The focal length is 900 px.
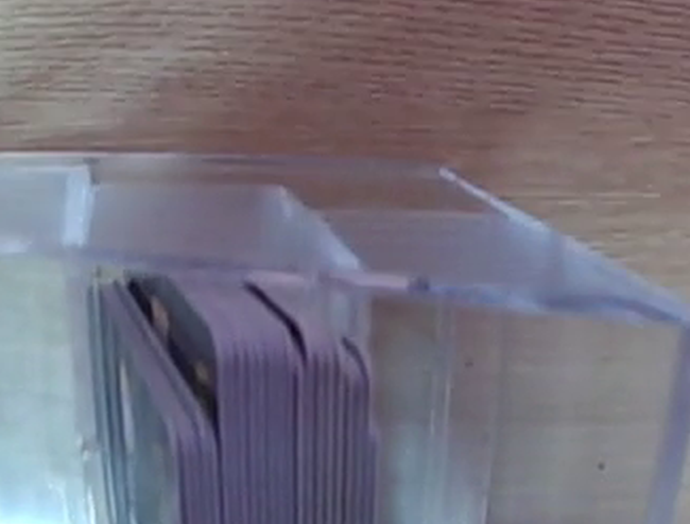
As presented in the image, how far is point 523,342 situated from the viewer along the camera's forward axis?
14.8 centimetres

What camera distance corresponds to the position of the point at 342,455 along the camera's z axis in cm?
8.8

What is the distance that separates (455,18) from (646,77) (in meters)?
0.032

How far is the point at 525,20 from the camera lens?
135 mm

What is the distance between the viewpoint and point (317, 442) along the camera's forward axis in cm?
8.7

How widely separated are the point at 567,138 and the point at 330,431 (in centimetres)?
7.3

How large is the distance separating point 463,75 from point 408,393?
0.177 ft

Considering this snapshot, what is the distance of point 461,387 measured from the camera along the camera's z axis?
15.1 cm

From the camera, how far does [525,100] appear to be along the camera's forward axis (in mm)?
138

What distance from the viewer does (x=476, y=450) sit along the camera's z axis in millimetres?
154

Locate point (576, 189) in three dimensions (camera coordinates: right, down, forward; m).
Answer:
(0.037, -0.012, 0.141)

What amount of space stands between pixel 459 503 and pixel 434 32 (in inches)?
3.23

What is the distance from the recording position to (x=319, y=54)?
0.139 metres

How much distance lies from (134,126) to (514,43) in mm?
63

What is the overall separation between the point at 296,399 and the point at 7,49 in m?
0.092

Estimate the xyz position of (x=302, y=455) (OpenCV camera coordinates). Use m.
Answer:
(-0.004, 0.019, 0.087)

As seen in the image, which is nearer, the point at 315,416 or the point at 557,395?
the point at 315,416

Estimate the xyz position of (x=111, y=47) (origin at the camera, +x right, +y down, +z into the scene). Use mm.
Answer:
(-39, -35, 142)

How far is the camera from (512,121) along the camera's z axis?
5.49 inches
